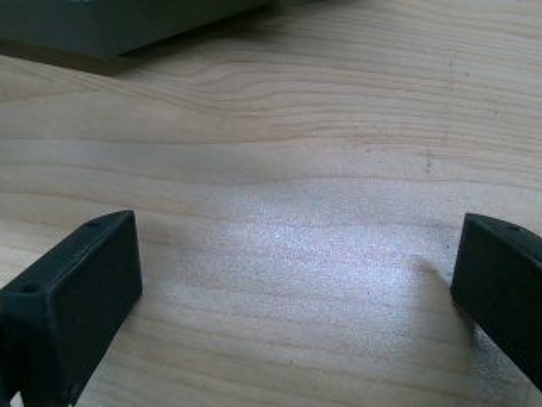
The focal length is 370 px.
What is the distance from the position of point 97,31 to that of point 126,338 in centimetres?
11.6

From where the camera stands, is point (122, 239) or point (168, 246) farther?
point (168, 246)

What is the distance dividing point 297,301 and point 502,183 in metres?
0.100

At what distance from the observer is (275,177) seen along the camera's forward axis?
0.155 m

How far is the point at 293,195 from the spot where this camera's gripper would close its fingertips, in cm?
4.0

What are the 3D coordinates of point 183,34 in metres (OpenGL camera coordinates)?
(-0.047, 0.091, -0.197)

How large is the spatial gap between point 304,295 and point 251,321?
0.020 meters

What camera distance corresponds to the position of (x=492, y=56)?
0.632 feet

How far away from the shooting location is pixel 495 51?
0.195 m

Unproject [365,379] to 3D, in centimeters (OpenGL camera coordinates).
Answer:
(3.0, -5.6, -11.8)

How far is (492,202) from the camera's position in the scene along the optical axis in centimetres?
15.1

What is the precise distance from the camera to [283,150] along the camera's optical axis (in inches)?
6.38

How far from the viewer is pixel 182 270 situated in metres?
0.135

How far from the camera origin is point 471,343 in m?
0.124

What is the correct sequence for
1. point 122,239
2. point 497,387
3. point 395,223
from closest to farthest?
point 122,239 < point 497,387 < point 395,223

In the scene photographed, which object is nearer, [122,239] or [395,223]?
[122,239]

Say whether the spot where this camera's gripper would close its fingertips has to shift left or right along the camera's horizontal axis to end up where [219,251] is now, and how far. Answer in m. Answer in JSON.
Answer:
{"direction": "left", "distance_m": 0.026}

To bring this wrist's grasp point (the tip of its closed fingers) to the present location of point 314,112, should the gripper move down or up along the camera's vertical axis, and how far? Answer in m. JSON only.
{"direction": "up", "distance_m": 0.049}

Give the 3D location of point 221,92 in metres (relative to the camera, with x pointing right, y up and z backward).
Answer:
(-0.024, 0.054, -0.178)

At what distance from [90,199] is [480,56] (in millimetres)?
202

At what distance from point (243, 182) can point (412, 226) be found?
0.070 metres

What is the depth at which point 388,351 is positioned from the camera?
0.122 m

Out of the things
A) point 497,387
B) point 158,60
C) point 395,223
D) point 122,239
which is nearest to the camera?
point 122,239

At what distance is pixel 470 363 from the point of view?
0.121 metres

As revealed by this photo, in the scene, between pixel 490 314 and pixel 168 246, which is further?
pixel 168 246

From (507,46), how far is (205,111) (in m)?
0.163

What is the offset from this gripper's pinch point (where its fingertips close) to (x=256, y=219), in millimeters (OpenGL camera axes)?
(-12, 0, -33)
